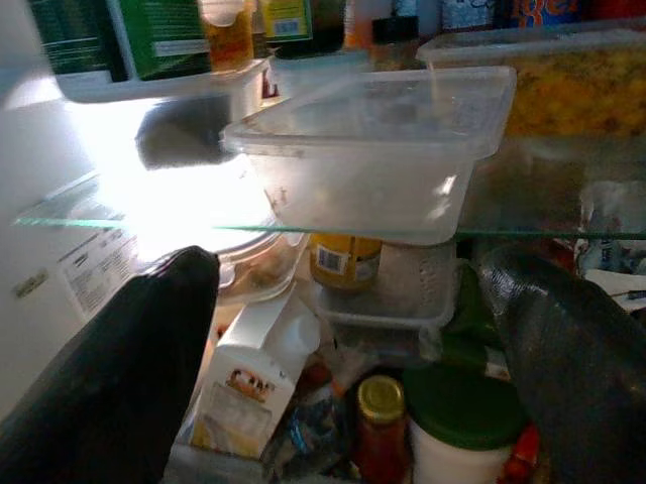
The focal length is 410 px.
How much more depth does the spot at <562, 103> have than the spot at <516, 357>? I need it in m. Use a full sentence. -> The additional distance from the camera to the spot at <562, 103>, beyond the spot at <516, 357>, is 0.174 metres.
What's the distance to the spot at <192, 53> from the camera position? I need it in m. Use a full sentence. -> The spot at <192, 53> has a depth from the camera of 0.217 metres.
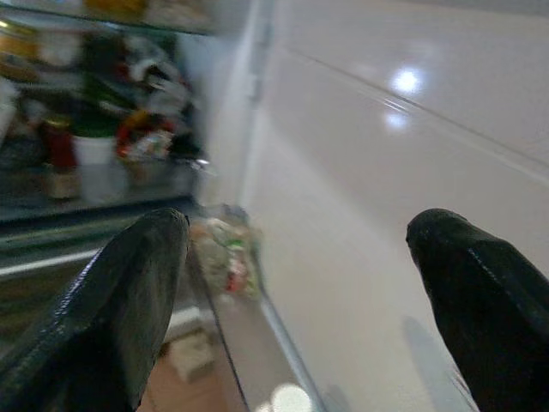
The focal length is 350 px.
What's the distance to the spot at <315, 214> from the camera position? I need it in m. Use a full sentence. -> The spot at <315, 214> has a depth from the camera of 0.449 metres.
